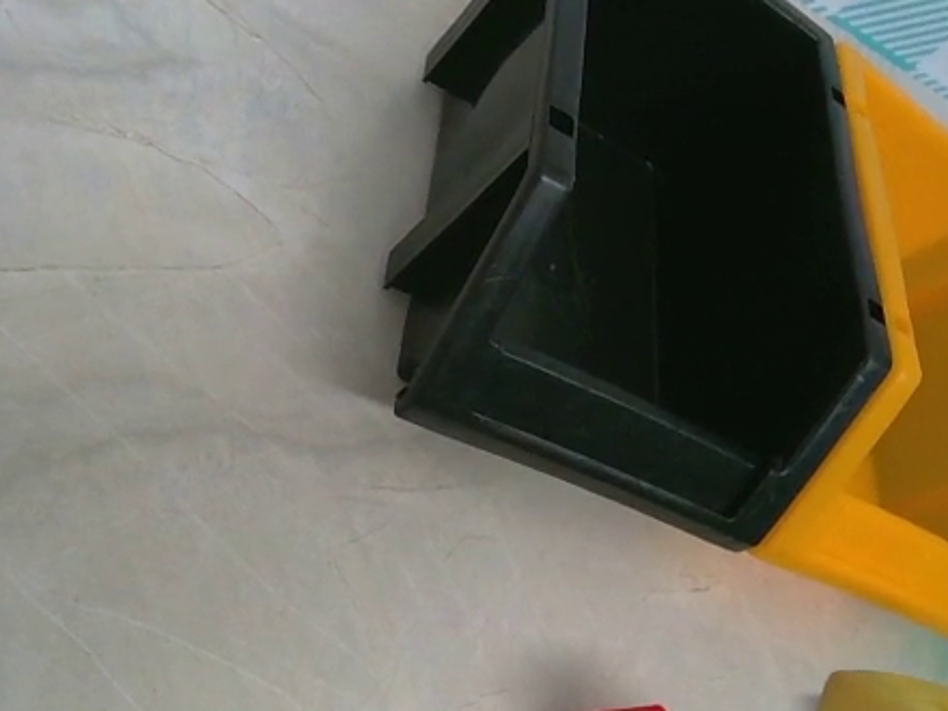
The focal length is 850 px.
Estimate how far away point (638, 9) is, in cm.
28.5
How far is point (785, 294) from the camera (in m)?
0.259
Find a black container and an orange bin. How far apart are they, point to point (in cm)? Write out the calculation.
Black container: at (636, 266), depth ≈ 31.2 cm
Orange bin: at (942, 513), depth ≈ 31.4 cm
Offset across the image ≈ 14.8 cm
Depth offset = 31.4 − 31.2 = 0.2 cm
Distance = √(offset across the image² + depth offset²) = √(14.8² + 0.2²) = 14.8 cm
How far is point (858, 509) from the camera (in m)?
0.248
